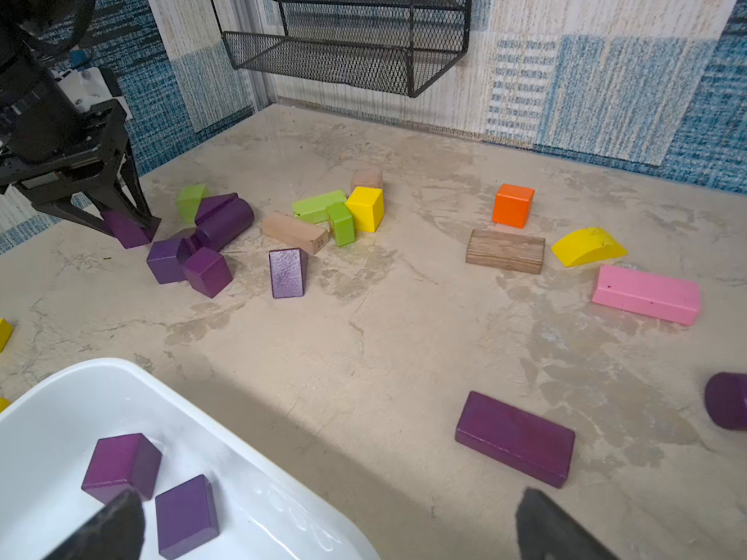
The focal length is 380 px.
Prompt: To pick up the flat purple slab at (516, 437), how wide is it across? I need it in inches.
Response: around 1.3 inches

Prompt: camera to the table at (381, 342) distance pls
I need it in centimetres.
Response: around 29.5 centimetres

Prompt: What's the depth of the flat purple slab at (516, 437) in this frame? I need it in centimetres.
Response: around 21.8 centimetres

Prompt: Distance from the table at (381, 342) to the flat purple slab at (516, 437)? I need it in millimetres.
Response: around 111 millimetres

